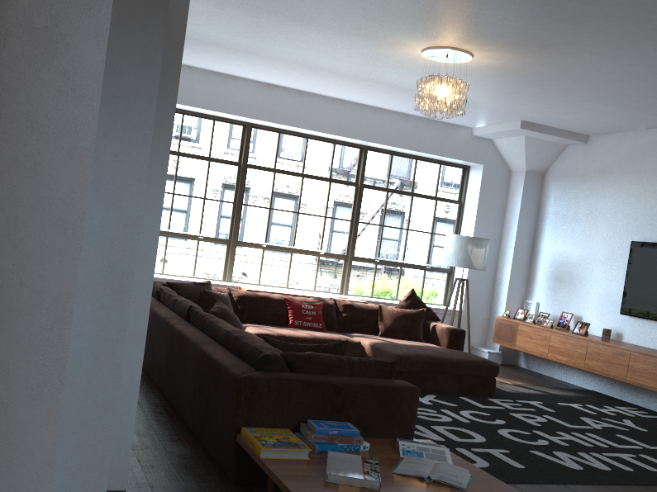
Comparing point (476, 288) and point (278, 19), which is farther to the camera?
point (476, 288)

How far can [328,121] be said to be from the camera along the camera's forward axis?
8.83 metres

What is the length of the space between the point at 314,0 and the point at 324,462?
347cm

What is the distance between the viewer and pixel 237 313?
7.43 metres

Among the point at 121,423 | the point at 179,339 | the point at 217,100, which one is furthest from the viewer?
the point at 217,100

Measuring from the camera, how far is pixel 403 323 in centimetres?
789

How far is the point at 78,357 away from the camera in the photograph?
101 inches

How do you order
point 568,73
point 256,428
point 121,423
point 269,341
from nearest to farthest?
point 121,423
point 256,428
point 269,341
point 568,73

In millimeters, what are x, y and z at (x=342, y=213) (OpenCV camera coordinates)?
(177, -413, 9348)

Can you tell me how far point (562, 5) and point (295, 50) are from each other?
2.73 m

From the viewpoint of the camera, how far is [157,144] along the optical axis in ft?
10.8

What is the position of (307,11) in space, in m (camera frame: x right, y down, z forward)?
(-0.17, -1.79, 5.65)

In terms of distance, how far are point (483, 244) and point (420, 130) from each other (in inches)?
65.1

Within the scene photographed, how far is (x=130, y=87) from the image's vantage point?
2593mm

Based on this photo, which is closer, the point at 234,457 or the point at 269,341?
the point at 234,457

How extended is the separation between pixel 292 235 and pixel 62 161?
7780 mm

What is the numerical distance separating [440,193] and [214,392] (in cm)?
660

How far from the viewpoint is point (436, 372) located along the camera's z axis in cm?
684

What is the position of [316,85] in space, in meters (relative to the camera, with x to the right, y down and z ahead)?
(-0.13, -1.80, 8.26)

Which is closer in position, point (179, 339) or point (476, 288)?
point (179, 339)

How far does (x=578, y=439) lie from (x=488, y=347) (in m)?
4.11

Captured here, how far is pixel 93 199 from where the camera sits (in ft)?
8.41

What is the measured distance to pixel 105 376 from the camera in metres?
2.61
